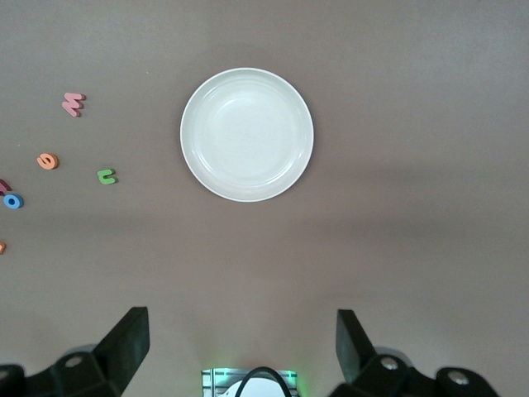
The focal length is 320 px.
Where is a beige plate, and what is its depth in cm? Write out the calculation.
Location: (247, 134)
Endpoints: (179, 135), (313, 135)
Size in pixels = 313 - 179 = 134 px
Actual size ~ 19.9 cm
Distance from the camera = focal length * actual size / size in pixels = 320 * 19.9 / 134 = 47.5 cm
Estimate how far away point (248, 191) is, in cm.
51.6
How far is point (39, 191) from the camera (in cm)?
52.8
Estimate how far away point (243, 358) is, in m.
0.649
